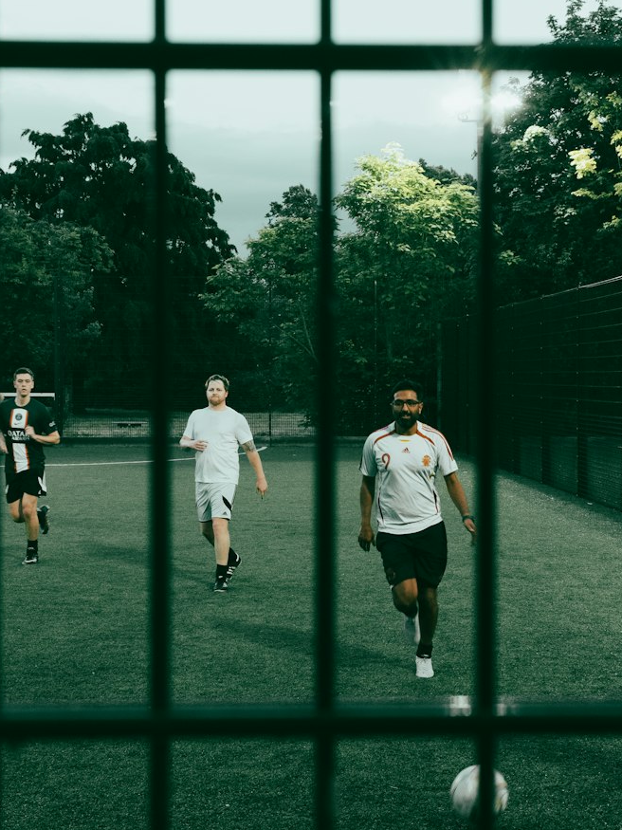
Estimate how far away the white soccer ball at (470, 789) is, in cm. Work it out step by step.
Endpoints: (449, 791), (508, 791)
Physical size ≈ 26.9 cm
Apparent size = 508 − 449 = 59 px
Focal length ≈ 1390 px
Distance from the camera = focal length × physical size / apparent size = 1390 × 26.9 / 59 = 633.7 cm
